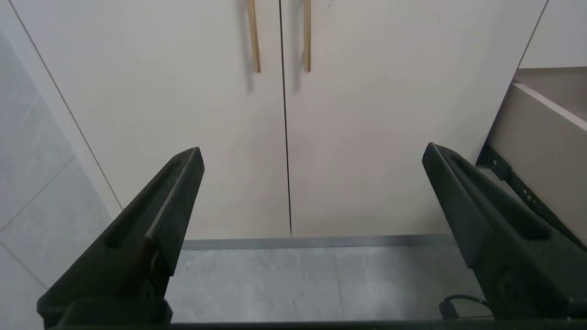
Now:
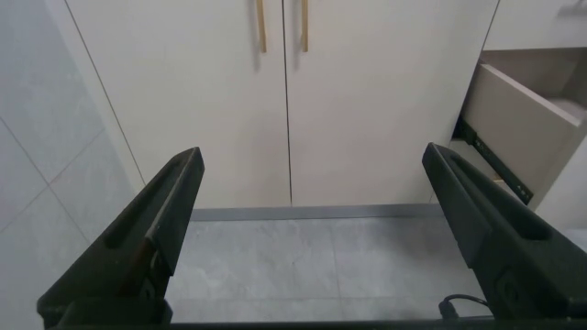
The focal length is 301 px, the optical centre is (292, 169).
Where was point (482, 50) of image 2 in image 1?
[518, 68]
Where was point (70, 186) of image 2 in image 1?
[26, 232]
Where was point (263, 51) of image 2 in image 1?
[257, 70]
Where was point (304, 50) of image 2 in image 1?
[307, 70]
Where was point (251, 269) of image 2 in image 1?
[246, 310]
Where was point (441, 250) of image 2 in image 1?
[459, 286]
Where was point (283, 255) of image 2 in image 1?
[282, 292]
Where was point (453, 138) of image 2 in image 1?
[477, 166]
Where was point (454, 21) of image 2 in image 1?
[487, 34]
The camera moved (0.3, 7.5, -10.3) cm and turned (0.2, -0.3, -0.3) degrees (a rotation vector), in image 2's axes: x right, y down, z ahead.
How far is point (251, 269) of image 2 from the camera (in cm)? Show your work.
Same point in image 1: (246, 310)
Lens distortion: small
With the camera's turn undone = (246, 310) rotated by (-0.2, 0.3, 0.3) degrees = (247, 311)
Shift in y = 311 − 269 = 42 px
Pixels from centre = 311 − 169 = 142 px
Depth = (focal length × move down − pixels from centre × move ahead) ÷ shift = (301 × 7.5 − 142 × (-10.3)) ÷ 42 = (2257.5 − (-1462.6)) ÷ 42 = 3720.1 ÷ 42 = 88.6 cm
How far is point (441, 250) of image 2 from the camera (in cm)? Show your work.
Same point in image 1: (459, 286)
Lens distortion: small
With the camera's turn undone = (459, 286) rotated by (-0.2, 0.3, 0.3) degrees = (461, 288)
Shift in y = 288 − 250 = 38 px
Pixels from centre = 288 − 169 = 119 px
Depth = (focal length × move down − pixels from centre × move ahead) ÷ shift = (301 × 7.5 − 119 × (-10.3)) ÷ 38 = (2257.5 − (-1225.7)) ÷ 38 = 3483.2 ÷ 38 = 91.7 cm
